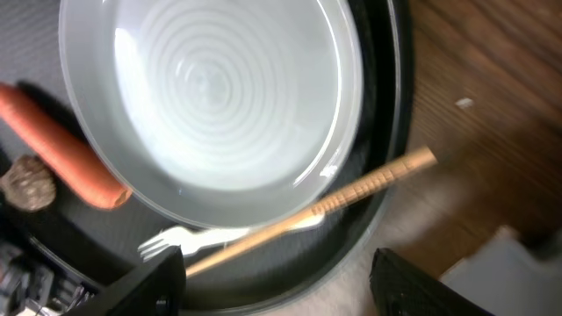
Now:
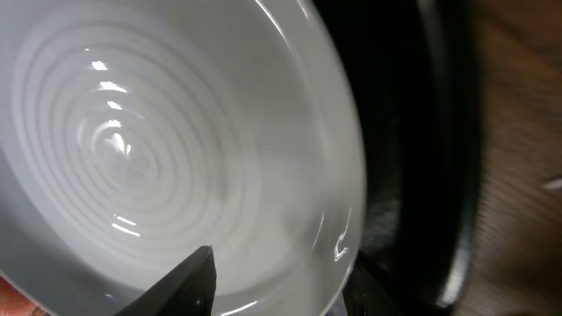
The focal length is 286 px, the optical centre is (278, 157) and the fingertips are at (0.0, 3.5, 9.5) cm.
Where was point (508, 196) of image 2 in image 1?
[435, 109]
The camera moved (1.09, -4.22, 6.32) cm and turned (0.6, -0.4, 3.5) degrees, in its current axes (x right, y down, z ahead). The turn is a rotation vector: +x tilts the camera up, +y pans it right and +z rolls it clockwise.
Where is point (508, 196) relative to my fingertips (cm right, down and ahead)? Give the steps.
Match in image 1: (435, 109)
Lens distortion: small
Without the rotation = (435, 109) rotated by (-0.6, 0.4, -3.5) degrees = (434, 102)
Disparity in y = 102 - 196 = -94 px
Pixels from centre = 102 - 157 = -55 px
Depth = (focal length * move down - pixels from centre * move ahead) / disparity = (286 * (-4.22) - (-55) * 6.32) / (-94) = (-1206.92 - (-347.6)) / (-94) = -859.32 / (-94) = 9.1 cm
Right of the camera = (x - centre x) * depth / focal length = (508 - 278) * 9.1 / 286 = 7.3 cm
Down from the camera = (y - centre y) * depth / focal length = (196 - 157) * 9.1 / 286 = 1.2 cm
From the fingertips = (right, down, depth) - fingertips = (7.3, 1.2, 9.1) - (0.0, 3.5, 9.5) = (7.3, -2.3, -0.4) cm
Between the fingers? no
